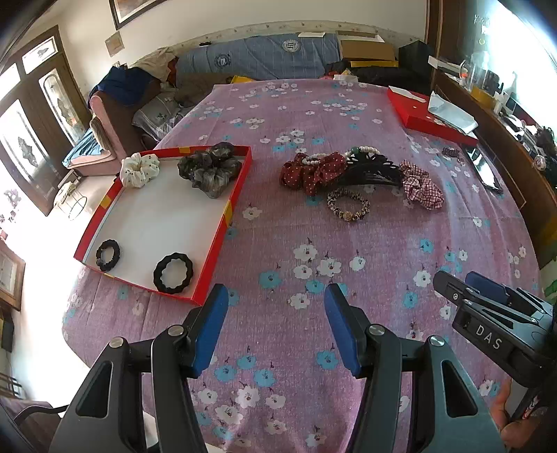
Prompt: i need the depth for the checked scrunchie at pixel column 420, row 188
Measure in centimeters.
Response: Approximately 26.1 centimeters

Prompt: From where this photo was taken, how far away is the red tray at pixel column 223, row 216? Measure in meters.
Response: Approximately 0.261 meters

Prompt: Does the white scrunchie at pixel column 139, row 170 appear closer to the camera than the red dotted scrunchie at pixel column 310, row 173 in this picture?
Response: No

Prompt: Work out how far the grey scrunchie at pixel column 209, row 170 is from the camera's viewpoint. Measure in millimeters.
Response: Approximately 298 millimeters

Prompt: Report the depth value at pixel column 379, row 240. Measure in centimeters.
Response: Approximately 25.6 centimeters

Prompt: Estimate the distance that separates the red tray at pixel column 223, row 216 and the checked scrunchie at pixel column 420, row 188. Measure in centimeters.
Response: Approximately 28.1 centimeters

